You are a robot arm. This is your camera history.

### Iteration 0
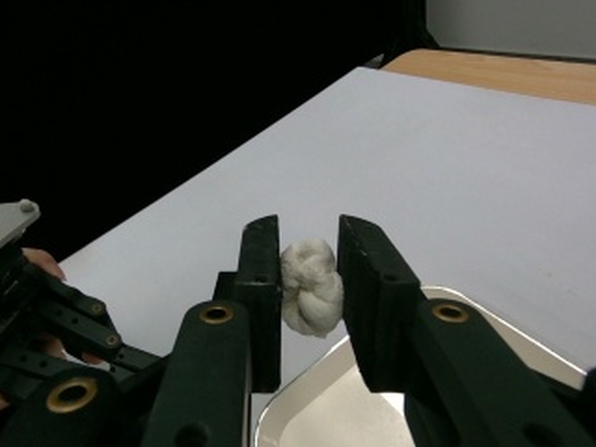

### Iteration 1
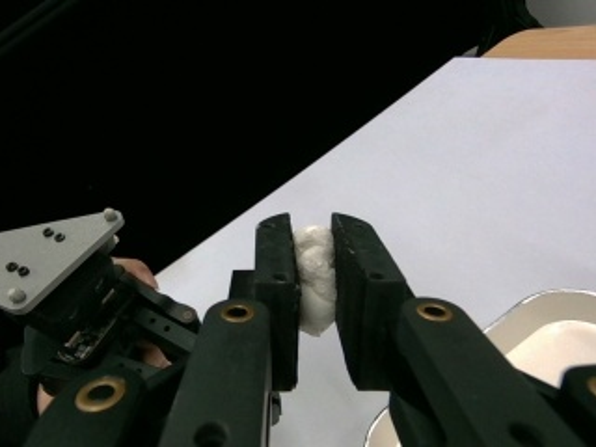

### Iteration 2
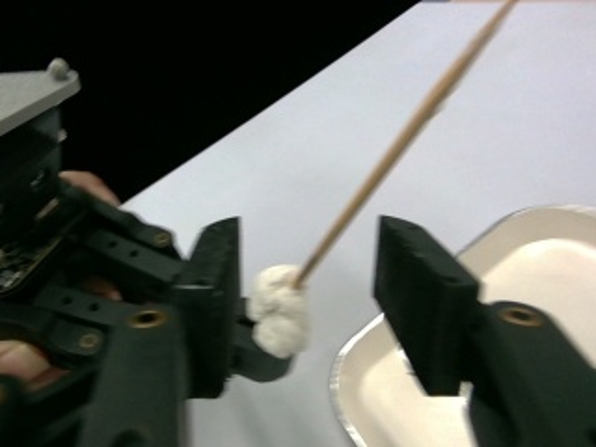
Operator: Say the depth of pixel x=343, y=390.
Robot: Relative to the camera, pixel x=343, y=390 sits at a depth of 18.2 cm.
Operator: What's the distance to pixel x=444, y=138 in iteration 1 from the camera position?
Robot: The distance between the camera and pixel x=444, y=138 in iteration 1 comes out to 41.6 cm.
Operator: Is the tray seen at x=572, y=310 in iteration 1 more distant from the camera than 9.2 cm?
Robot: yes
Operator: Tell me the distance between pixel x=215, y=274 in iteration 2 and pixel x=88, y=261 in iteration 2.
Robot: Pixel x=215, y=274 in iteration 2 and pixel x=88, y=261 in iteration 2 sit about 11.5 cm from each other.
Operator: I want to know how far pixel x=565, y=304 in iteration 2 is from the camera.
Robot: The distance from the camera to pixel x=565, y=304 in iteration 2 is 18.5 cm.
